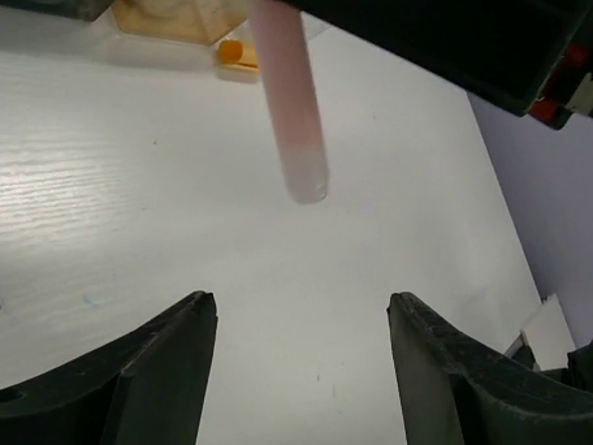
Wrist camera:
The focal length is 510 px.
Relative to the camera, the orange stub at (232, 53) sits at a depth of 13.6 inches.
Relative to the camera, the spot at pixel (341, 379) sits at a depth of 13.5 inches.
Relative to the camera, the spot at pixel (431, 240) sits at a depth of 20.0 inches.
Relative to the camera, the spot at pixel (285, 332) sits at a depth of 12.5 inches.
